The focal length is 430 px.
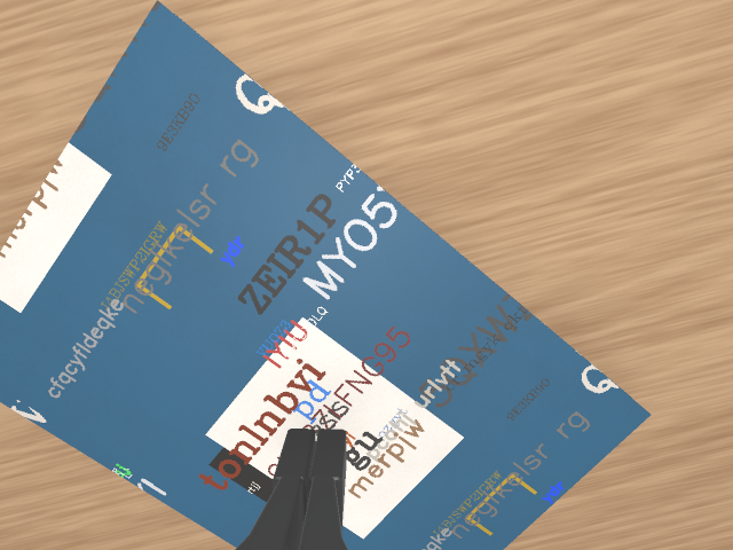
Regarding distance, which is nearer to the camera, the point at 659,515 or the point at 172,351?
the point at 172,351

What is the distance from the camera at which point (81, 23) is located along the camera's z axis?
0.131 meters

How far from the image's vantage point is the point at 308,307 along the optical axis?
14.1 cm

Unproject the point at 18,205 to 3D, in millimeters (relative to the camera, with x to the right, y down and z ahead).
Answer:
(-115, -23, 144)

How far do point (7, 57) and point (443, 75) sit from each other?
13.4 cm

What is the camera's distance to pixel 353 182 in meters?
0.131

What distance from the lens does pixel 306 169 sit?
130 mm

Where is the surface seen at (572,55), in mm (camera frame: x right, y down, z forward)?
(63, -68, 134)

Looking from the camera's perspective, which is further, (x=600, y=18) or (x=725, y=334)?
(x=725, y=334)

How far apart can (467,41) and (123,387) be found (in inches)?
6.23

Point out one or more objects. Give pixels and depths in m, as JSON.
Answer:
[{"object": "book", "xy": [278, 319], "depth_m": 0.142}]

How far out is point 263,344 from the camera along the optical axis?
0.144 meters

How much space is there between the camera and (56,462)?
0.169m

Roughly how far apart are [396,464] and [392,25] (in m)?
0.145

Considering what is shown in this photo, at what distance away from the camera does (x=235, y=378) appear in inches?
5.79

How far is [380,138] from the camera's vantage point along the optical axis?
0.140 meters

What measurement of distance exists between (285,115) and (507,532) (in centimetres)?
16.7

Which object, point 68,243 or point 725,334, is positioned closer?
point 68,243
